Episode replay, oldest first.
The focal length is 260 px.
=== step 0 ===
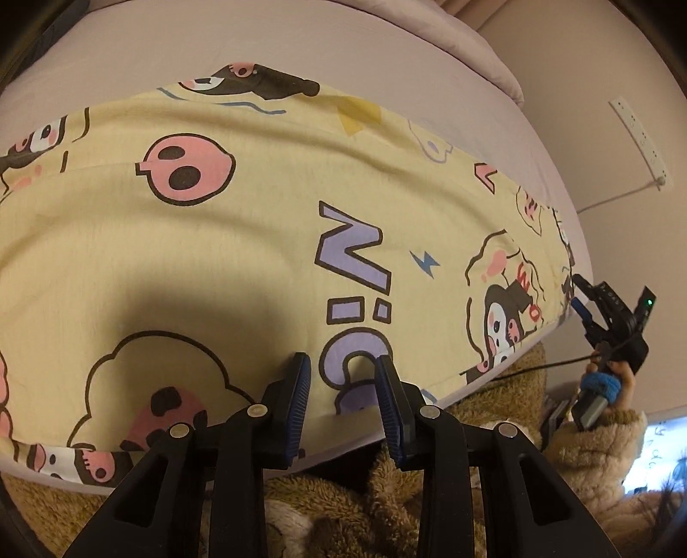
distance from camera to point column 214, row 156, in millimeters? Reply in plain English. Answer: The depth of point column 214, row 156 is 111 millimeters.
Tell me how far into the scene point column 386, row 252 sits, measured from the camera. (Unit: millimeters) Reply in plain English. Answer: The distance between the lens and point column 386, row 252 is 143 millimeters.
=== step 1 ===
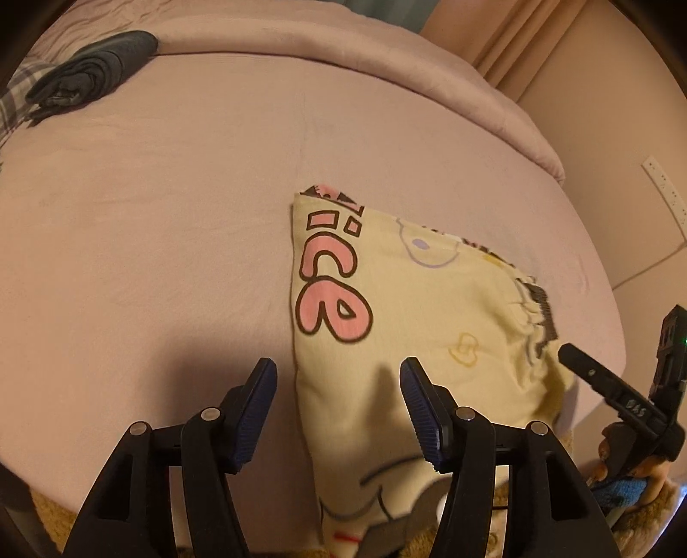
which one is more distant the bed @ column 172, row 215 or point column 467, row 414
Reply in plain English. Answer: Between the bed @ column 172, row 215 and point column 467, row 414, the more distant from the lens is the bed @ column 172, row 215.
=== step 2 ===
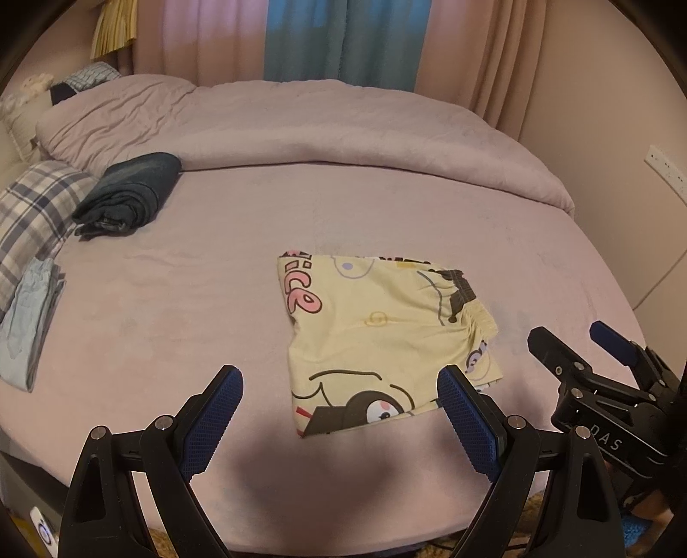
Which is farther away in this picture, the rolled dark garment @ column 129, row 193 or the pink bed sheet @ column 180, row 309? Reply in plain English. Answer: Between the pink bed sheet @ column 180, row 309 and the rolled dark garment @ column 129, row 193, the one that lies farther from the camera is the rolled dark garment.
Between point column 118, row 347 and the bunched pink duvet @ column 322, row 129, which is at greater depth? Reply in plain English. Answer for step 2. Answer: Of point column 118, row 347 and the bunched pink duvet @ column 322, row 129, the camera is farther from the bunched pink duvet @ column 322, row 129.
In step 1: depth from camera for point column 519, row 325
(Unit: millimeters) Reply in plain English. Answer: From where the picture was taken, point column 519, row 325 is about 154 millimeters away.
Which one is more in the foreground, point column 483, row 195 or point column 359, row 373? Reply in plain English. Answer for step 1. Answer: Depth-wise, of point column 483, row 195 and point column 359, row 373, the nearer is point column 359, row 373.
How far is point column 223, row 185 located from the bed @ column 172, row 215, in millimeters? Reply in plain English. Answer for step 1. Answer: The 3D distance between point column 223, row 185 and the bed @ column 172, row 215 comes to 45 millimeters.
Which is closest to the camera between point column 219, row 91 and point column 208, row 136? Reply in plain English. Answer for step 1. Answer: Checking point column 219, row 91 against point column 208, row 136, the one with less depth is point column 208, row 136.
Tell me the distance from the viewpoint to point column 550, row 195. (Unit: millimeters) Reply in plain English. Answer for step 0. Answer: The range from the camera to point column 550, row 195 is 367 millimeters.
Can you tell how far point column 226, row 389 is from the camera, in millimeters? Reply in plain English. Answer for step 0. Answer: The estimated depth of point column 226, row 389 from the camera is 94 millimeters.
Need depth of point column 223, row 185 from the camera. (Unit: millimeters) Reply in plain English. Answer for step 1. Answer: The depth at point column 223, row 185 is 168 millimeters.
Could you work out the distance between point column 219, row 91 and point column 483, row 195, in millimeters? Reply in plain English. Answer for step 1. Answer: The distance separating point column 219, row 91 and point column 483, row 195 is roughly 364 millimeters.
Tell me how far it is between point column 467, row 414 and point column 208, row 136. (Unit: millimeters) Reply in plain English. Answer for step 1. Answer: The vector from point column 467, row 414 to point column 208, row 136 has a length of 269 millimeters.
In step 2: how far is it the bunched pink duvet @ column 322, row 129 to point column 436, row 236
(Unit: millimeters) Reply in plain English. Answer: Point column 436, row 236 lies at a distance from the bunched pink duvet @ column 322, row 129 of about 354 millimeters.
